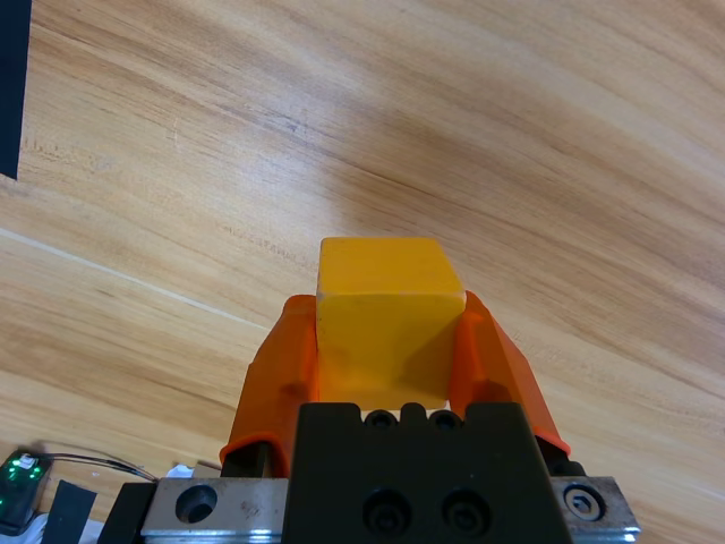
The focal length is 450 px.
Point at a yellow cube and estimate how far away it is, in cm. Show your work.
Position in the image: (391, 295)
Edges: (317, 323), (455, 323)
Size in pixels = 455 − 317 = 138 px
Actual size ≈ 3.8 cm
Depth = focal length × actual size / size in pixels = 450 × 3.8 / 138 = 12.4 cm
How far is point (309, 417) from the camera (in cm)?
8.0
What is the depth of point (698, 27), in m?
0.164
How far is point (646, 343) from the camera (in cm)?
23.1
